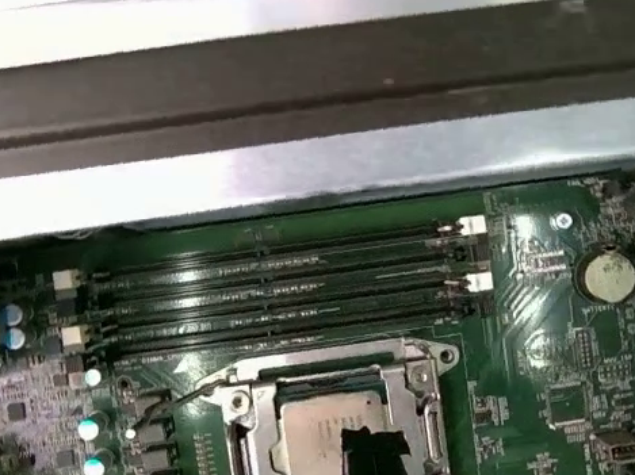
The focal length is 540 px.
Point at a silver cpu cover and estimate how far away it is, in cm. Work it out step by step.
Pixel: (287, 403)
Opposite edges: (226, 435), (441, 407)
Size in the image = sqrt((441 - 226)^2 + (435 - 407)^2) = 217 px
True size: about 8.3 cm
Depth = focal length * true size / size in the image = 540 * 8.3 / 217 = 20.7 cm
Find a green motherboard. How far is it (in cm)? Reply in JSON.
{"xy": [56, 336], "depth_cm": 20.6}
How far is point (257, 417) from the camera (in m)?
0.201
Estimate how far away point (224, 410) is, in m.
0.204
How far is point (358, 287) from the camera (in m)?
0.207
